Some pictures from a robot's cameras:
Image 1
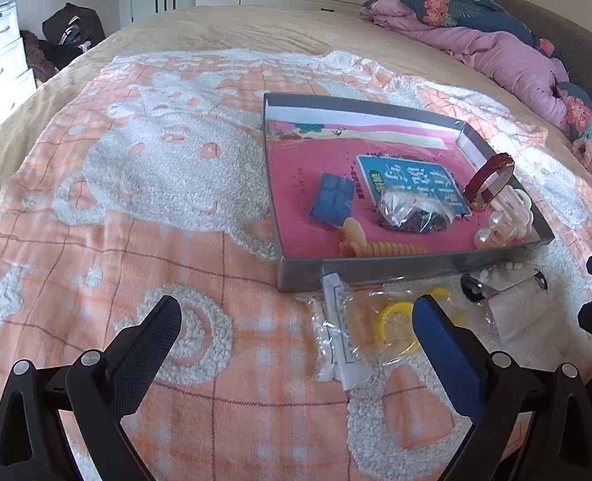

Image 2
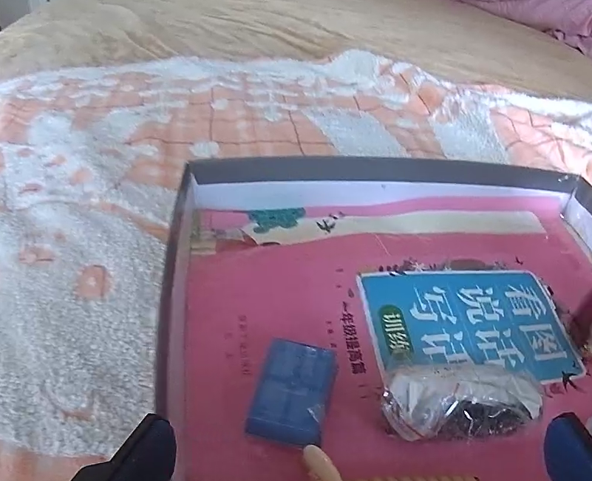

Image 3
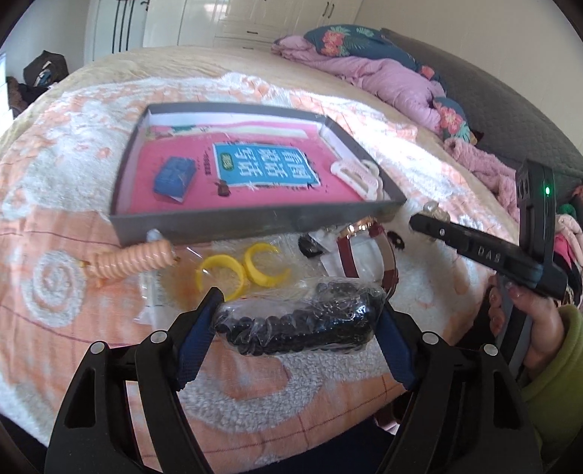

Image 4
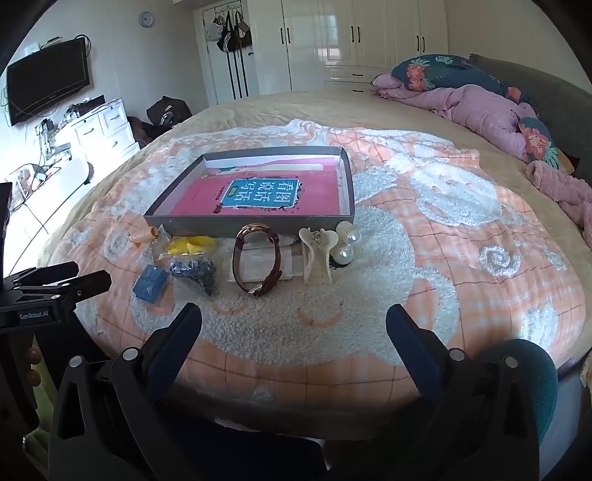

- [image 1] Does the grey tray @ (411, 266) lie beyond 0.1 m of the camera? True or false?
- True.
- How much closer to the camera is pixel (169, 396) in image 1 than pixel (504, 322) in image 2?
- 0.101 m.
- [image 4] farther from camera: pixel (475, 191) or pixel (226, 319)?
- Pixel (475, 191).
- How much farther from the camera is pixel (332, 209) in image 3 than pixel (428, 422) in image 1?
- 0.063 m.
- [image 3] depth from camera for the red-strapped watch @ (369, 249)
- 0.202 m.
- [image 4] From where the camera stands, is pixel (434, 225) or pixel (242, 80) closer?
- Pixel (434, 225).
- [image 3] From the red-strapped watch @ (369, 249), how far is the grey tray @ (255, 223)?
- 0.104 m.
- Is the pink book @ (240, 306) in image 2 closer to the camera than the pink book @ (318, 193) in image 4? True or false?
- True.
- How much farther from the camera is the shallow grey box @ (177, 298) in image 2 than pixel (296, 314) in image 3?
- 0.124 m.
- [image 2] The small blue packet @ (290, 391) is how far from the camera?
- 0.174 m.
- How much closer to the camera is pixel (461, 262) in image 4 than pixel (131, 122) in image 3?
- 0.047 m.
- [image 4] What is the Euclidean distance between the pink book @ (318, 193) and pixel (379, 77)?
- 1.418 m.
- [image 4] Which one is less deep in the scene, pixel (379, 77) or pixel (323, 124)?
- Pixel (323, 124).
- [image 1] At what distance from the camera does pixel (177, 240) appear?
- 0.199 m.
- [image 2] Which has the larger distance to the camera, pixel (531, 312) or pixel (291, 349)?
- Pixel (531, 312).
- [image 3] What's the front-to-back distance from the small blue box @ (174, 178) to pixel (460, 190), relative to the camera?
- 0.276 m.
